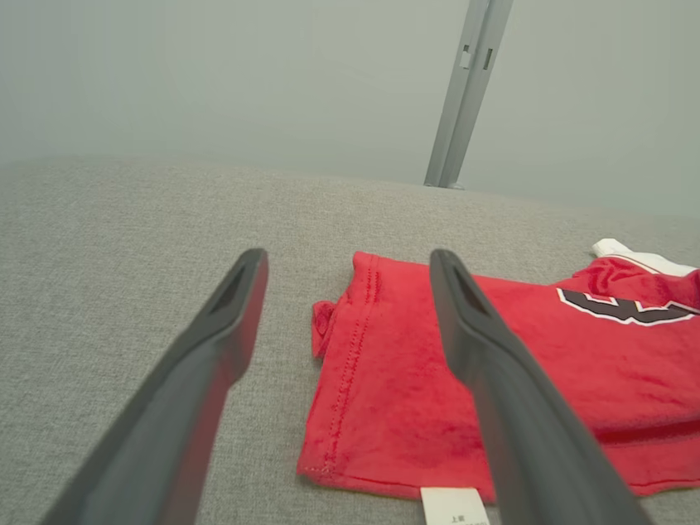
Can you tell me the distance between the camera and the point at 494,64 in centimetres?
66.5

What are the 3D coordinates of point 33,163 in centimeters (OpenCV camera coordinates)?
(-31.4, -9.8, 37.9)

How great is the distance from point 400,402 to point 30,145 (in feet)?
2.538

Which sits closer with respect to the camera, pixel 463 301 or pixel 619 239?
pixel 463 301

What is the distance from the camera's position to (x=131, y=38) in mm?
578

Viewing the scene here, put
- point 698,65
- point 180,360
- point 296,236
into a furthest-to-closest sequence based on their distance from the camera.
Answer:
point 698,65 > point 296,236 > point 180,360

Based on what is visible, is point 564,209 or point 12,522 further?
point 564,209

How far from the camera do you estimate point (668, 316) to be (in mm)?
247

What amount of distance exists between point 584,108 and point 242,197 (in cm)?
67.0

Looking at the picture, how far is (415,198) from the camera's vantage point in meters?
0.423

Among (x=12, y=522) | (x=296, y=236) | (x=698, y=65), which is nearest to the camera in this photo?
(x=12, y=522)

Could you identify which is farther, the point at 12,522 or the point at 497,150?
the point at 497,150

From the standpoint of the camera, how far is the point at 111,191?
348 mm

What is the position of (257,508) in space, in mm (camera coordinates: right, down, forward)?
(-39, 104, 171)

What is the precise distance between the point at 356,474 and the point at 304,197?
263 mm

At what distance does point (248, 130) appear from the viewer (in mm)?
681

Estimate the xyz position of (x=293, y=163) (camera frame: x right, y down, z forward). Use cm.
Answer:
(-10.1, -17.9, 72.4)

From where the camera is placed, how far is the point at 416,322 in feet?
0.765

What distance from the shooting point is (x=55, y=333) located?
21.8 centimetres

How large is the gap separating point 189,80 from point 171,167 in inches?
11.75

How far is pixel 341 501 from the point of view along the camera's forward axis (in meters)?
0.179

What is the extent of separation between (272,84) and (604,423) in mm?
628

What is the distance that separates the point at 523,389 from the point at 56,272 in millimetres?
287
